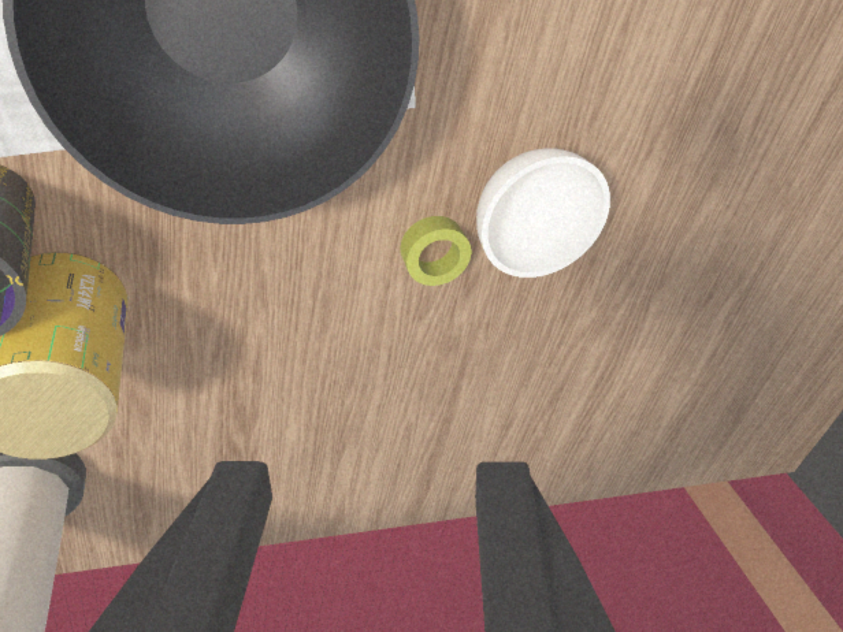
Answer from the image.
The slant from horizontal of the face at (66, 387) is 0 deg.
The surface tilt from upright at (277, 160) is 30 deg.
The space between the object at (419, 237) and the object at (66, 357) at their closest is 19.0 centimetres.
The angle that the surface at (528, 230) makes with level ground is 46 deg.
